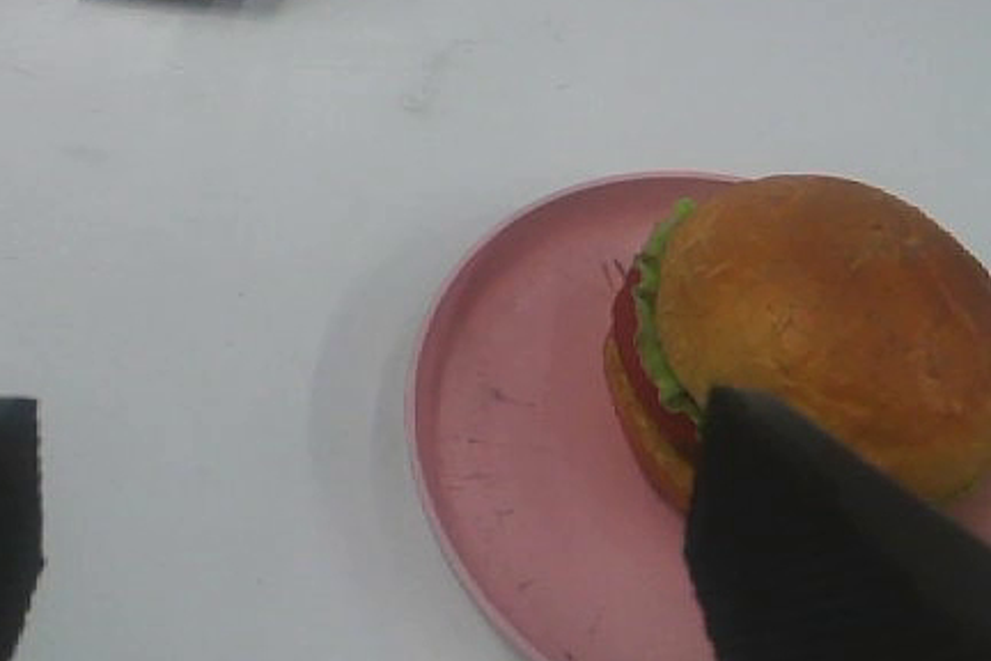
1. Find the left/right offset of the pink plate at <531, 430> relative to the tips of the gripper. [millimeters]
Right 62 millimeters.
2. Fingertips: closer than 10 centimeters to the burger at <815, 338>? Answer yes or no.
No.
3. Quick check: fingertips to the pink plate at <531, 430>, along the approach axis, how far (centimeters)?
23.7 centimeters.
